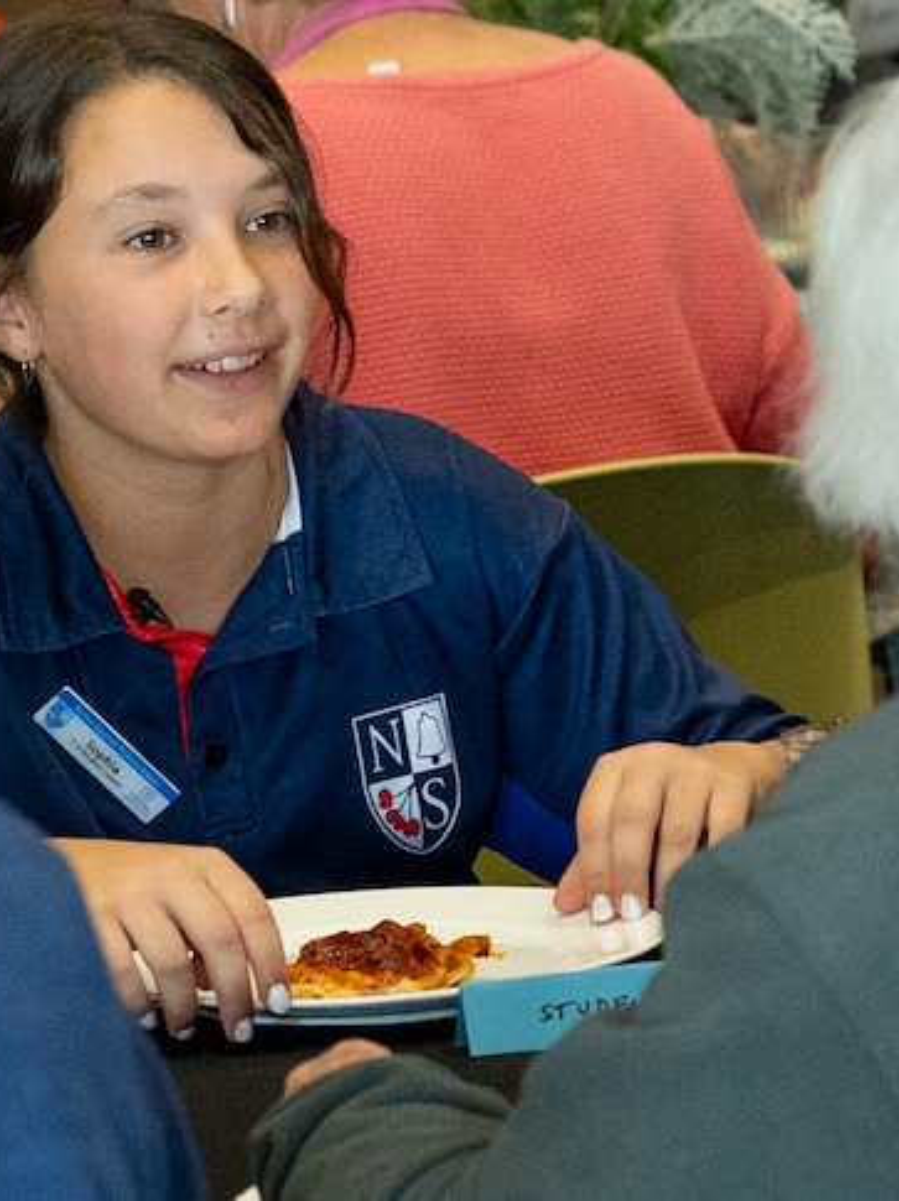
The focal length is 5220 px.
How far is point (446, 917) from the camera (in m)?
2.165
